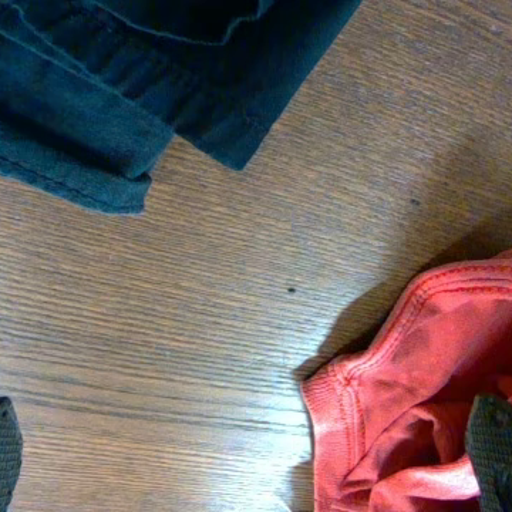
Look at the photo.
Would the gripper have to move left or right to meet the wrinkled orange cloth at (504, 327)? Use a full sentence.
To reach the wrinkled orange cloth, the hand has to go right.
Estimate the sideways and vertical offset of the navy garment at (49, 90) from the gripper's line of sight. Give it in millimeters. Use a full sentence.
To aim the arm at the navy garment, jog it 43 mm to the left and 61 mm up.
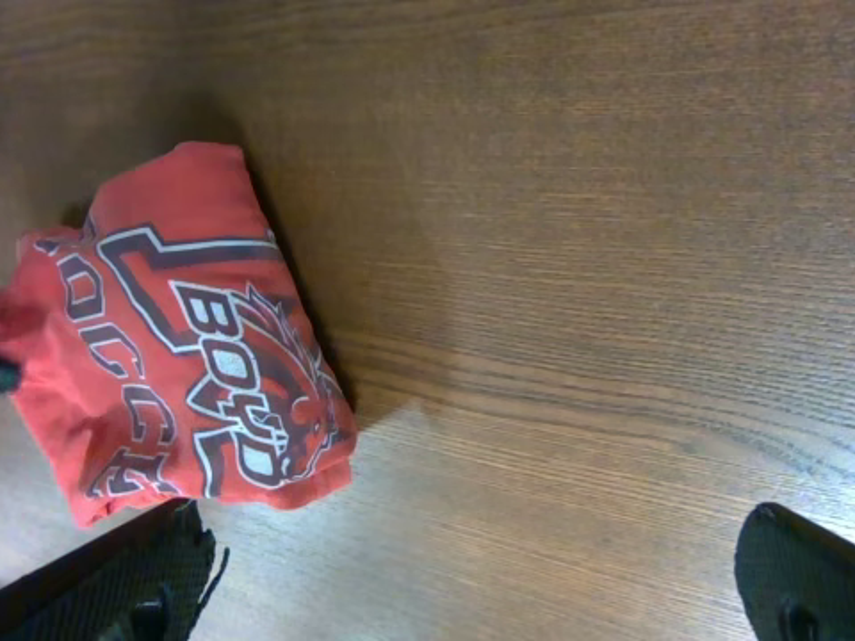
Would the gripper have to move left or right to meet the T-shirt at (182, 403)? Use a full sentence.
To reach the T-shirt, the hand has to go left.
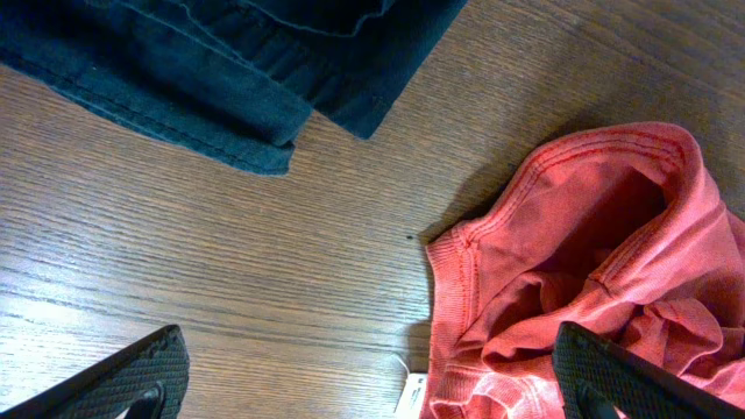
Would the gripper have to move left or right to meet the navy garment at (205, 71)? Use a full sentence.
To reach the navy garment, the hand has to go left.
